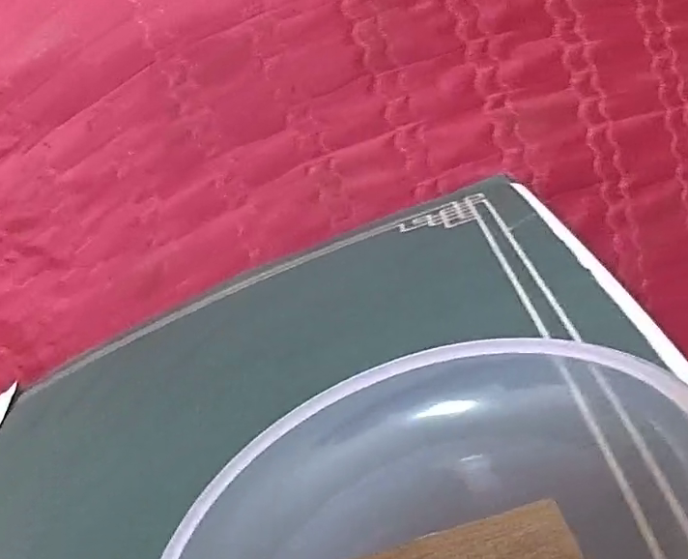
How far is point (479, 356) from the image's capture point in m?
0.27

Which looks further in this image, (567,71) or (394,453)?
(567,71)

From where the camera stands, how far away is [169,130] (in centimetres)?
63.2

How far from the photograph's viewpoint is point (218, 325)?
0.54m

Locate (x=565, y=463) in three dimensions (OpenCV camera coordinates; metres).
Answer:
(0.089, 0.073, 0.220)

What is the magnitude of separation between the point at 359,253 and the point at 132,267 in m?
0.30

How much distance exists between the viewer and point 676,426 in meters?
0.20

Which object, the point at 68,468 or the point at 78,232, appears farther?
the point at 78,232

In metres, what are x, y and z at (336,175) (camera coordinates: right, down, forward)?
(-0.010, -0.114, 0.646)

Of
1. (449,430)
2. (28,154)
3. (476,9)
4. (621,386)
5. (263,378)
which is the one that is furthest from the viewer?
(28,154)

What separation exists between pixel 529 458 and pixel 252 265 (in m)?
0.49

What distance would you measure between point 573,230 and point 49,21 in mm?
649

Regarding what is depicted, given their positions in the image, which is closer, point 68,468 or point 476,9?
point 68,468

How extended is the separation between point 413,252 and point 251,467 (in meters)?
0.28

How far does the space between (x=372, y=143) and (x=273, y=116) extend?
0.11m

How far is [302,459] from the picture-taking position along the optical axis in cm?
26.0

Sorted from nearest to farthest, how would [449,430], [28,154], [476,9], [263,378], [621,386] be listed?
[621,386], [449,430], [263,378], [476,9], [28,154]

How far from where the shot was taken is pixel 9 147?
63.5 cm

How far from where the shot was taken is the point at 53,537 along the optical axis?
0.35 metres

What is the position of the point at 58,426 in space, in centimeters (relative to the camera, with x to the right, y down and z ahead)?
(-28.0, 12.3, 51.9)

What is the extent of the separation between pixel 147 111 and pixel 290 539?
0.53 meters

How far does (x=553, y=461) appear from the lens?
0.734ft

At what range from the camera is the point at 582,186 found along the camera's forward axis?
626mm
